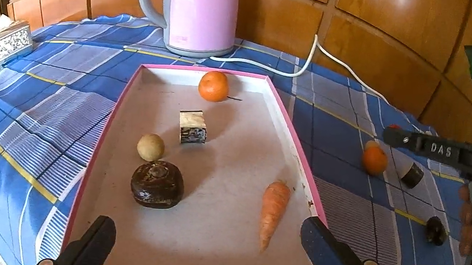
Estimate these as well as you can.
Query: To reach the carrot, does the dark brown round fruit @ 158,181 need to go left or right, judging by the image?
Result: right
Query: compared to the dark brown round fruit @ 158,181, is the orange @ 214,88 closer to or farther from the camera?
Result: farther
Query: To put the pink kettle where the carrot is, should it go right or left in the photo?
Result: right
